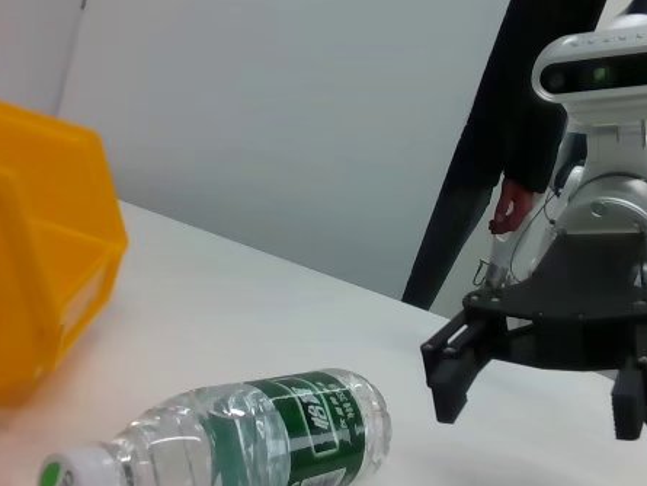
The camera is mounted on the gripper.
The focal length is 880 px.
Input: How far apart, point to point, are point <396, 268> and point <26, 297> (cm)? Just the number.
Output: 56.2
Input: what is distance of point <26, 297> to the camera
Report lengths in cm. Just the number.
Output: 40.3
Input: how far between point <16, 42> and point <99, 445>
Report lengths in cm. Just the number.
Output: 50.7
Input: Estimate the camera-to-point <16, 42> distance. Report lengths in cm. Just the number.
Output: 75.5
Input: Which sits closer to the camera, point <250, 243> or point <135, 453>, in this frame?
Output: point <135, 453>
